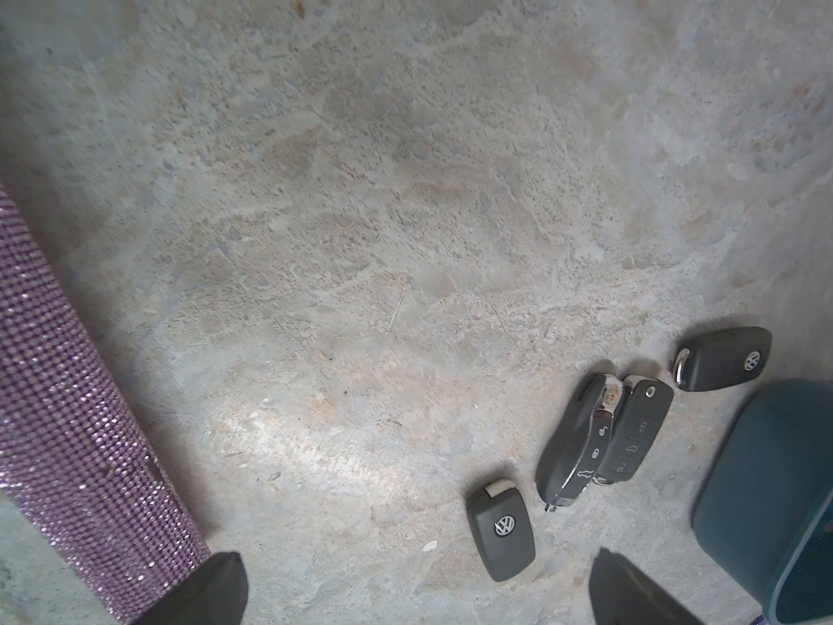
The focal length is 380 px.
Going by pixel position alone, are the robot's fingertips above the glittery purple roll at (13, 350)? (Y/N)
N.
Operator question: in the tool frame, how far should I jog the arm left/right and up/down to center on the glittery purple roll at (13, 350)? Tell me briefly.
You'd move 4.4 inches to the left and 1.7 inches up.
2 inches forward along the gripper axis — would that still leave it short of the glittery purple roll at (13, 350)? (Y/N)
N
